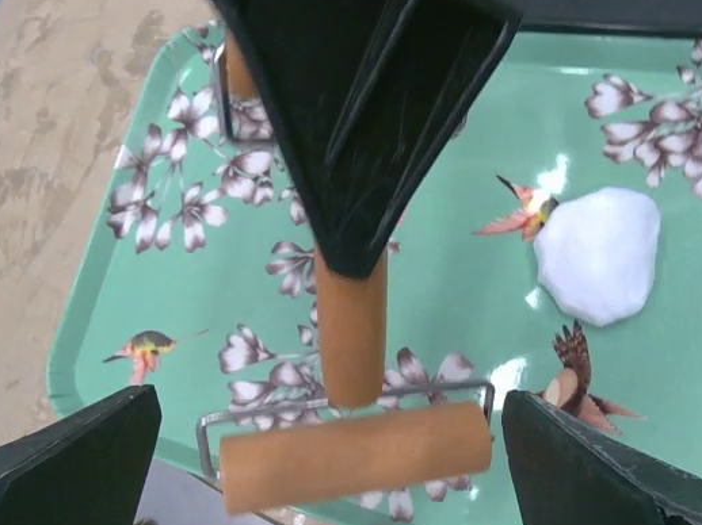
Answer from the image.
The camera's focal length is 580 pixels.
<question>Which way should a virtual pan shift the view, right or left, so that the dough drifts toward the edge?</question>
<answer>left</answer>
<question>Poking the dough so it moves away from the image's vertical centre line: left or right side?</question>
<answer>left</answer>
